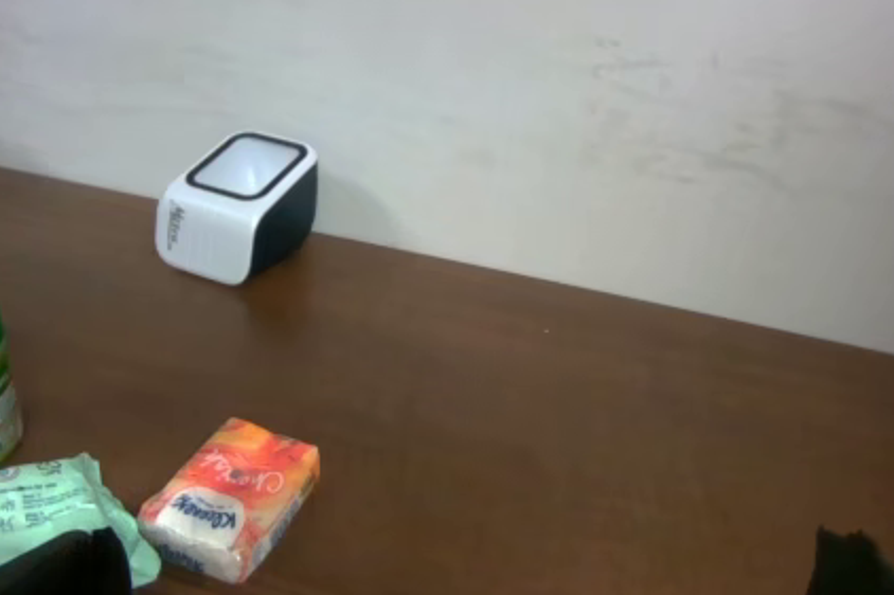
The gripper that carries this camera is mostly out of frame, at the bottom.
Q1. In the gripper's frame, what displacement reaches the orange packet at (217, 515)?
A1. You'd move 0.102 m to the left, 0.128 m down and 0.163 m forward.

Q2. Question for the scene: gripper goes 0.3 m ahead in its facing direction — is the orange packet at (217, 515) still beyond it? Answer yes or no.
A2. No

